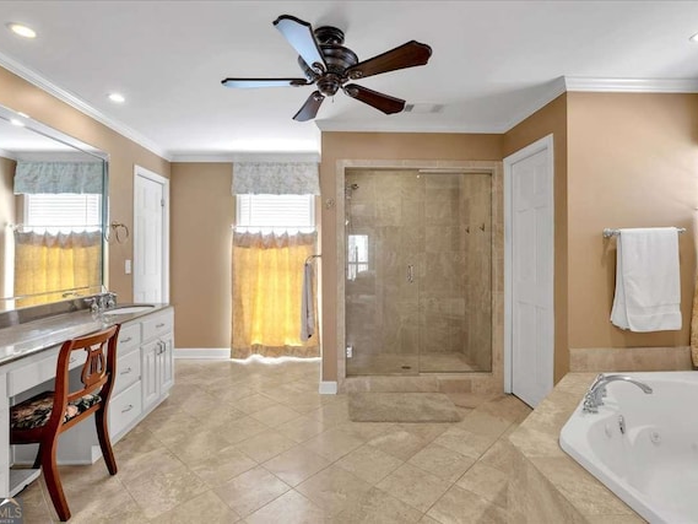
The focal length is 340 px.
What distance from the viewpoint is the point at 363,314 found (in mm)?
3504

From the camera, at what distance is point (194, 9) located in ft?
5.31

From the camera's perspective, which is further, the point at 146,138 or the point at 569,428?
the point at 146,138

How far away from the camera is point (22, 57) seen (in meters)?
1.97

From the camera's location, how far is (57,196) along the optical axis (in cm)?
234

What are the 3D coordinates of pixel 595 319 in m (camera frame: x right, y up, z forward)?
(1.70, -0.40, 2.39)

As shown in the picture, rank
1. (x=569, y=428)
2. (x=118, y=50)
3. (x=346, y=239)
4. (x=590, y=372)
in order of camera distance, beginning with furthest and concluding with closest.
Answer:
(x=346, y=239)
(x=590, y=372)
(x=118, y=50)
(x=569, y=428)

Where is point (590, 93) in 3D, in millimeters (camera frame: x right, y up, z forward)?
(1667, 1165, 2390)

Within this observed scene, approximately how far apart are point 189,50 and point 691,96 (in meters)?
3.36

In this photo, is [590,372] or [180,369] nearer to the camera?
[590,372]

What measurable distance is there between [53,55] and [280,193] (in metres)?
2.30

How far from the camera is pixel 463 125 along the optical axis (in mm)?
3218

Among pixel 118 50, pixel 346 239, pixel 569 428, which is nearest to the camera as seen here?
pixel 569 428

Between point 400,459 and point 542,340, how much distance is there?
1.48m

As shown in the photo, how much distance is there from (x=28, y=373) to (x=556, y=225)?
3250 mm

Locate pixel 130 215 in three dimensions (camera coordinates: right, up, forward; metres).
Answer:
(-2.16, 0.46, 3.24)

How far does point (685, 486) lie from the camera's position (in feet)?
5.82

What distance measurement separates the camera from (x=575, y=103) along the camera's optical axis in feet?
7.85

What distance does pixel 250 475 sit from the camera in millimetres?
1959

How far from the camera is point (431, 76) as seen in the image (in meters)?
2.33

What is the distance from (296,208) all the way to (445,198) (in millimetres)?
1781

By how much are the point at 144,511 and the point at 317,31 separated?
2617 millimetres

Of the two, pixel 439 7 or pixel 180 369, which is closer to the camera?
pixel 439 7
